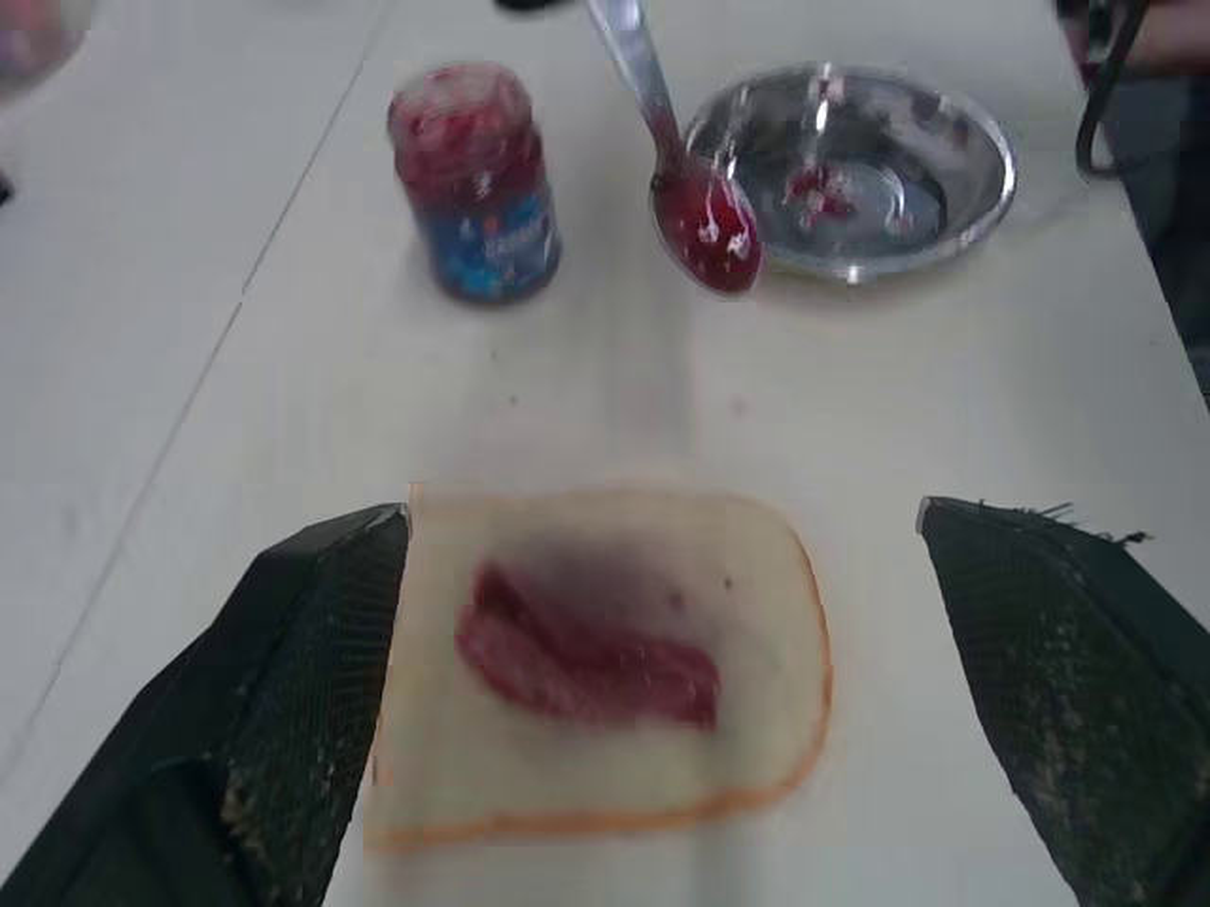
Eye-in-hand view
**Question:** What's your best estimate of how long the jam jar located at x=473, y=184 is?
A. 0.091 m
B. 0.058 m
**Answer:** A

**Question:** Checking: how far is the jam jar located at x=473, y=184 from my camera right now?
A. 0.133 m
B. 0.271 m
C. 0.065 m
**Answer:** B

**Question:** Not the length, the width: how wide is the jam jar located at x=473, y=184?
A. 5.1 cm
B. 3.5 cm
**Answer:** A

